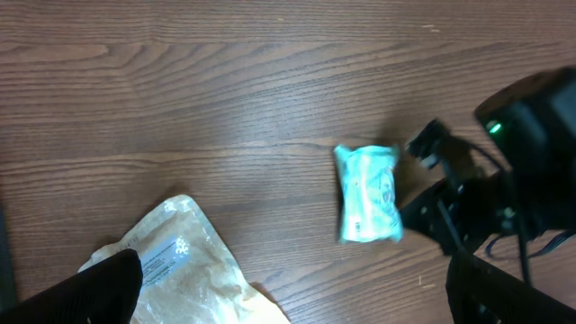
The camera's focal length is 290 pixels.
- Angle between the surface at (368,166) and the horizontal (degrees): 6
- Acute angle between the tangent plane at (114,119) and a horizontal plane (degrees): 0
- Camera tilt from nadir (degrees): 11
